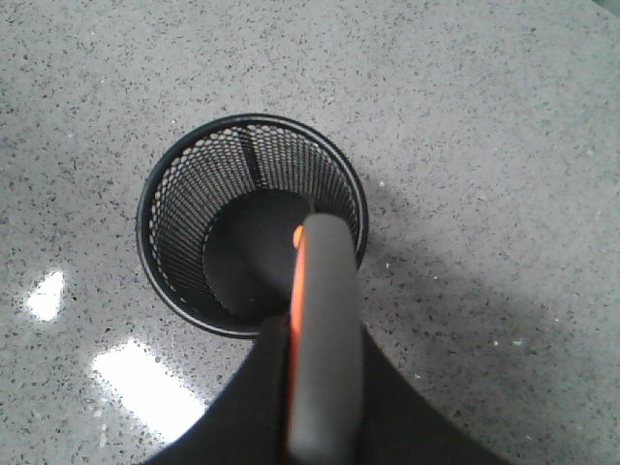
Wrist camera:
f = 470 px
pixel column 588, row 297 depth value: 275 millimetres
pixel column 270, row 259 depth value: 266 millimetres
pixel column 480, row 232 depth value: 282 millimetres
